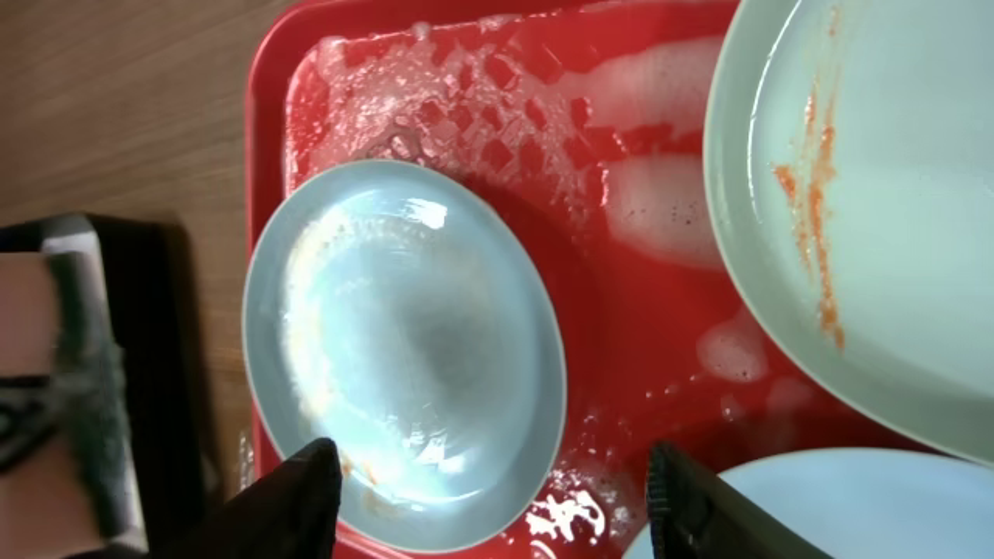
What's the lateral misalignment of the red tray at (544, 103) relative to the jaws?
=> right 2.0 cm
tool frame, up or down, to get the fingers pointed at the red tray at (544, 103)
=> up
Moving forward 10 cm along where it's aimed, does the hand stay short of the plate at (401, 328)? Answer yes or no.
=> yes
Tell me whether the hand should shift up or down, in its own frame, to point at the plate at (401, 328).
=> down
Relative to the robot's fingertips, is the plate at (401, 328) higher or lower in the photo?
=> higher
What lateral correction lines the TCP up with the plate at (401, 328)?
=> left 4.5 cm
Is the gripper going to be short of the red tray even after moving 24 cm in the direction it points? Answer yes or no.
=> no
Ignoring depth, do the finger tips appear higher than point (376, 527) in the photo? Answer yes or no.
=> yes
